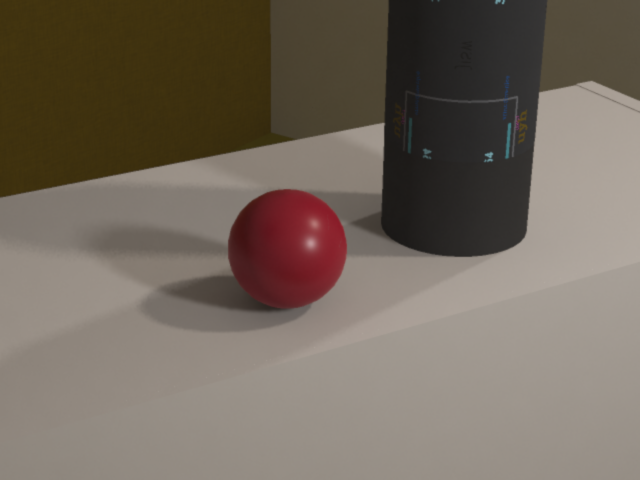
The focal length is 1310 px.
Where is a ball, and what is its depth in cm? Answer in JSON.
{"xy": [287, 248], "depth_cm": 44.8}
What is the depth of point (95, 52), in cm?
358.3
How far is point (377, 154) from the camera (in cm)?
61.2
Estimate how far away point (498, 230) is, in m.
0.514
